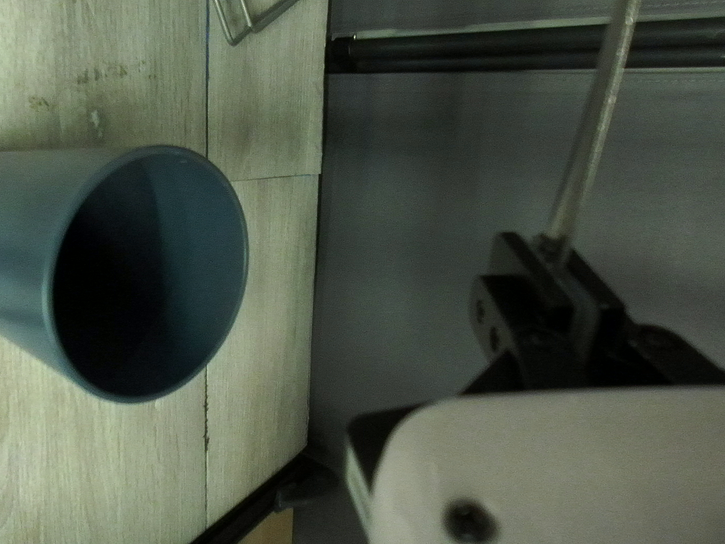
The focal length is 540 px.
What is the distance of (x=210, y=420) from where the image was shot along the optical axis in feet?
1.474

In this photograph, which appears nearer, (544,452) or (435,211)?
(544,452)

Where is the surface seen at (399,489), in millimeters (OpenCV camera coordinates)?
(5, 29, 73)

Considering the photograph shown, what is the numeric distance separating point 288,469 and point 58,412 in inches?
12.14

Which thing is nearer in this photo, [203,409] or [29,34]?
[29,34]

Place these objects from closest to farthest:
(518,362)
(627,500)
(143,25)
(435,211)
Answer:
(627,500) → (518,362) → (143,25) → (435,211)

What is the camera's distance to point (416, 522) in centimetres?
6.9

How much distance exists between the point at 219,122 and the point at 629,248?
355 millimetres

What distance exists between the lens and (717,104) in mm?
451

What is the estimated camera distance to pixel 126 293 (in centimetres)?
24.2

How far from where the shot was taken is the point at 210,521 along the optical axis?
0.477 meters

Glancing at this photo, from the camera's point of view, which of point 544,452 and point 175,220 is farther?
point 175,220

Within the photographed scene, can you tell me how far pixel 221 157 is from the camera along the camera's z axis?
40.4cm

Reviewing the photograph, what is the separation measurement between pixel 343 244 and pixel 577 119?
254 millimetres

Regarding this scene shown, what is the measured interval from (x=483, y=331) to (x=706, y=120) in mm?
411

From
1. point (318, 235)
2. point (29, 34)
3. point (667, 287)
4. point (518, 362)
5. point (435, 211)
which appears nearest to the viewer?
point (518, 362)

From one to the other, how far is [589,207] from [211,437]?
0.385 meters

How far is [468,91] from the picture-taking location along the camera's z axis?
0.531m

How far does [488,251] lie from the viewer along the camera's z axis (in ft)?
1.754

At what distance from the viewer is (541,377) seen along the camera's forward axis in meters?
0.110

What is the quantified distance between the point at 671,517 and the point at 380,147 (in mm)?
530

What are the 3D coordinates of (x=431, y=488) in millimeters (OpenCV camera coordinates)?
(9, 28, 72)

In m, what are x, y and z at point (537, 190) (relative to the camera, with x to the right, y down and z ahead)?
(0.158, -0.075, 0.511)
